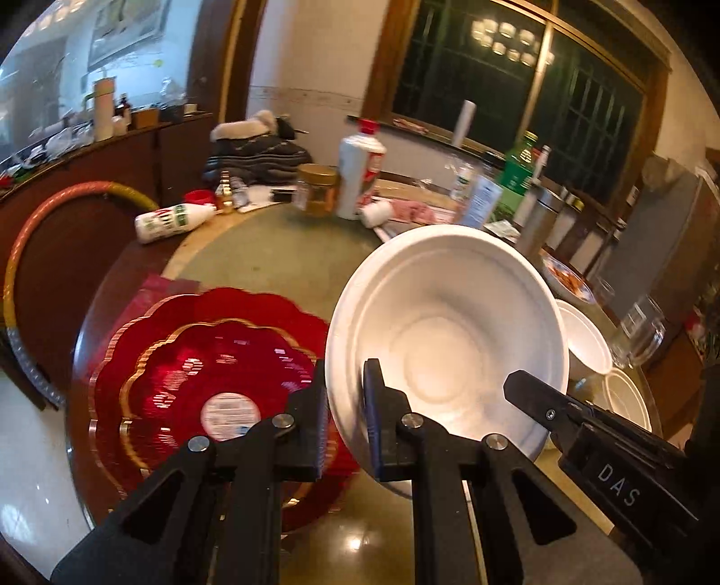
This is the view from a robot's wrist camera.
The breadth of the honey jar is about 75 mm.
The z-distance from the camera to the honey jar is 444 mm.
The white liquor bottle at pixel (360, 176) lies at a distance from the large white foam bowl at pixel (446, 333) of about 368 mm.
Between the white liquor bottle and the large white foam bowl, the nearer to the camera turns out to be the large white foam bowl.
